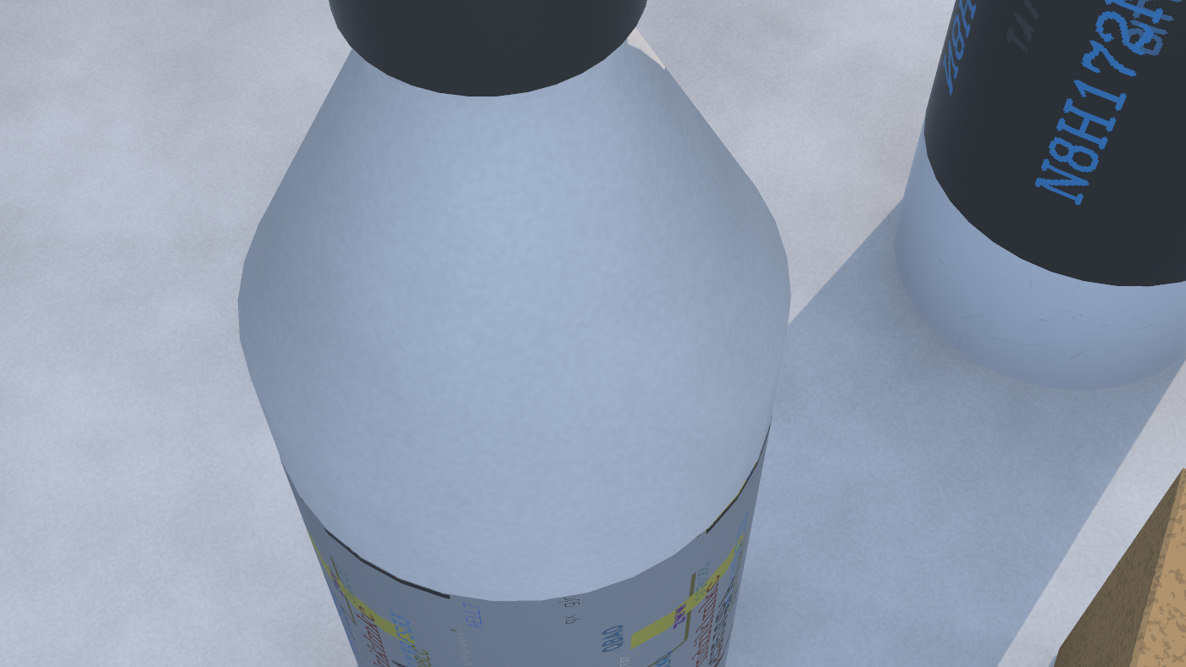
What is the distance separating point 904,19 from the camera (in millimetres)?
394

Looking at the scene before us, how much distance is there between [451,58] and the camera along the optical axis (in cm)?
12.3

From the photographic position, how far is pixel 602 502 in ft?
0.510

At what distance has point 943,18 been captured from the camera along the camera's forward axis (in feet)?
1.294

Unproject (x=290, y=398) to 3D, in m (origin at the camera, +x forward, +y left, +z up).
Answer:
(0.160, 0.034, -0.007)

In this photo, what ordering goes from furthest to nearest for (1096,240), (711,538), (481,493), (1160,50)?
(1096,240) > (1160,50) > (711,538) > (481,493)

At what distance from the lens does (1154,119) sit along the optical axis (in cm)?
25.5

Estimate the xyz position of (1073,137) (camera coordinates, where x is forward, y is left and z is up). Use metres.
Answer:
(0.266, -0.089, 0.036)

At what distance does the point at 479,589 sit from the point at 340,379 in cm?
3.3

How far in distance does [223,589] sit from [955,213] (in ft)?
0.568

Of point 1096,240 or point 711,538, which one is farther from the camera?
point 1096,240

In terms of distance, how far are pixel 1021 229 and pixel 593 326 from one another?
0.563 feet

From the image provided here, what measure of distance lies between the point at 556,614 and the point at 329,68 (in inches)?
9.58

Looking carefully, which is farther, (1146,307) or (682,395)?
(1146,307)

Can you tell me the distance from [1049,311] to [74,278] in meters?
0.225

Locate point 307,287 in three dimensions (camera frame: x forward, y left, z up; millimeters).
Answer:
(153, 30, 5)

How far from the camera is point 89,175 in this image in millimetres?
364

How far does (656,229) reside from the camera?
0.146 meters

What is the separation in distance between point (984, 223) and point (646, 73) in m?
0.173

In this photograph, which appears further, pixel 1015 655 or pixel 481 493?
pixel 1015 655

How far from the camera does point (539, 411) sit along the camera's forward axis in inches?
5.85

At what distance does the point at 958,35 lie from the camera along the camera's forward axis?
28.6cm

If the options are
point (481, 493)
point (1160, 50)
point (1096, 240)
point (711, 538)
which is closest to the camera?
point (481, 493)
